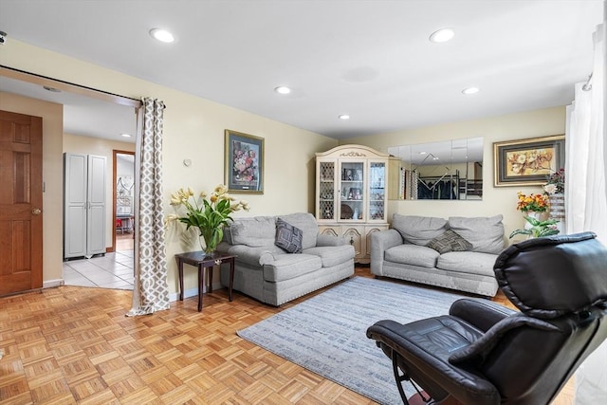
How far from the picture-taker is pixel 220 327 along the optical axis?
2.49 metres

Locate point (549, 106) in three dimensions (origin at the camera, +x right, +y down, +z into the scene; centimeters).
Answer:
(306, -119, 351)

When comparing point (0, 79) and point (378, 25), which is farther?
point (0, 79)

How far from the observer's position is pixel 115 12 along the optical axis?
180 cm

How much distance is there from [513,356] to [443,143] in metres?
3.98

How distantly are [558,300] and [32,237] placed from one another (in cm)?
472

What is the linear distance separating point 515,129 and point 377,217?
87.5 inches

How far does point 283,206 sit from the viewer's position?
450 cm

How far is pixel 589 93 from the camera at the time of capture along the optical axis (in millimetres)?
2127

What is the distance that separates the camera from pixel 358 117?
13.3 ft

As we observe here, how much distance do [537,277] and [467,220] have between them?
3.33 meters

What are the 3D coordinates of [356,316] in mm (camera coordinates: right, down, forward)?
(509, 1101, 2734)

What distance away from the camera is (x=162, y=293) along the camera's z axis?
9.36 feet

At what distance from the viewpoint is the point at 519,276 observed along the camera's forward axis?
0.93m

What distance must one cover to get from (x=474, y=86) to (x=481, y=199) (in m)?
1.79

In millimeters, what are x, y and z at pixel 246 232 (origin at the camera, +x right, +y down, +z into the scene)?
(-689, 364, 3393)

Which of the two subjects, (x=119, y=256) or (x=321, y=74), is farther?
(x=119, y=256)

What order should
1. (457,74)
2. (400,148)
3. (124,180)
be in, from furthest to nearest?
(124,180)
(400,148)
(457,74)

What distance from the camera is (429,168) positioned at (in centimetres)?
450

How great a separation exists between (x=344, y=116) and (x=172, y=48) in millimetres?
2425

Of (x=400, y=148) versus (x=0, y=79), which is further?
(x=400, y=148)

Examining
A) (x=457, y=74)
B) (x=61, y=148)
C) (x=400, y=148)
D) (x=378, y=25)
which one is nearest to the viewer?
(x=378, y=25)

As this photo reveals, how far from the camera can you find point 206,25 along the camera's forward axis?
1928 millimetres
